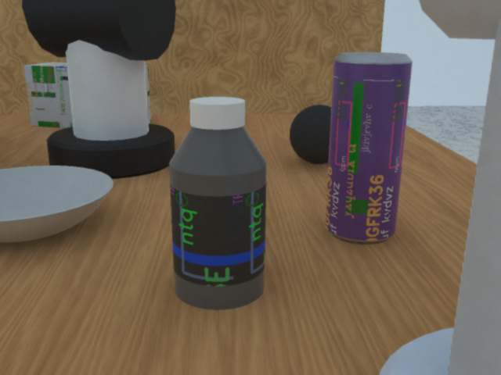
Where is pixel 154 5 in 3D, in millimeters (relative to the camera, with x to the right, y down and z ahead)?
(-97, -185, 532)

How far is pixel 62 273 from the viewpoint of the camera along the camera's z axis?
0.336m

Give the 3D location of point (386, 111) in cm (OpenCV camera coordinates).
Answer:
(9.0, -5.1, 34.8)

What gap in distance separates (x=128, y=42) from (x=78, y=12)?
2.13 inches

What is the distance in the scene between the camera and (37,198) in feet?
1.479

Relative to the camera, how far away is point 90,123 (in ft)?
1.780

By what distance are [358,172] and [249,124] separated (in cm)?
47.3

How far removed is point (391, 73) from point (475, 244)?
21.1 cm

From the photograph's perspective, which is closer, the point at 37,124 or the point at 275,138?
the point at 275,138

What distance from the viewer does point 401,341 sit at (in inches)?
10.50

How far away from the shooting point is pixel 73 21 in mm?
504

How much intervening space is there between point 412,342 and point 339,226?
179 mm

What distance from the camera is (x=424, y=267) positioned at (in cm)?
34.7

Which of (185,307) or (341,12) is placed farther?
(341,12)

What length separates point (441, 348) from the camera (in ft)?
0.662

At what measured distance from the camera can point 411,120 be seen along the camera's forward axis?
4.340 metres

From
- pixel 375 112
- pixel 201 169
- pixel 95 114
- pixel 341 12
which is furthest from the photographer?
pixel 341 12
